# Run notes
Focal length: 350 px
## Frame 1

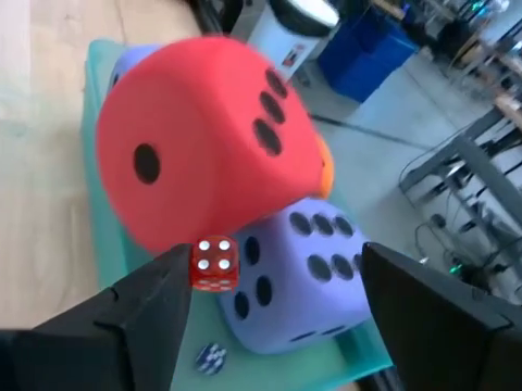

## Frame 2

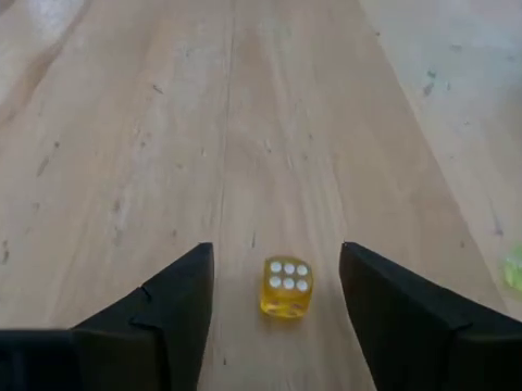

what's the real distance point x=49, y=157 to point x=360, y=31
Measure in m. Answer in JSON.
{"answer_m": 0.228}
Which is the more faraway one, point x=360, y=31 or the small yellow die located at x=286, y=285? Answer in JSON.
{"answer": "point x=360, y=31"}
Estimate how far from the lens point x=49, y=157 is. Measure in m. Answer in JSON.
{"answer_m": 0.149}
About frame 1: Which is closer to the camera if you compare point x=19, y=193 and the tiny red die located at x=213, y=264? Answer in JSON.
{"answer": "tiny red die located at x=213, y=264"}
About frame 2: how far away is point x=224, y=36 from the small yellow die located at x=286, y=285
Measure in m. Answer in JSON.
{"answer_m": 0.197}
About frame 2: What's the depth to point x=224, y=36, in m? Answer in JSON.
{"answer_m": 0.242}
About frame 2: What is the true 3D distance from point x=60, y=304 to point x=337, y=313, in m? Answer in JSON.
{"answer_m": 0.089}
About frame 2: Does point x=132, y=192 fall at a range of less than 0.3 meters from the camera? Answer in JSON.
{"answer": true}
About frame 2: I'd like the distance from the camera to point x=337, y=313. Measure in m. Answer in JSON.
{"answer_m": 0.115}
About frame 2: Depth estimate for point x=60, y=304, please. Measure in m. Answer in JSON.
{"answer_m": 0.107}
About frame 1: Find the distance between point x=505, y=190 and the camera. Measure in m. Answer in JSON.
{"answer_m": 2.245}
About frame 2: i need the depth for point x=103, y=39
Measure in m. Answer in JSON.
{"answer_m": 0.226}
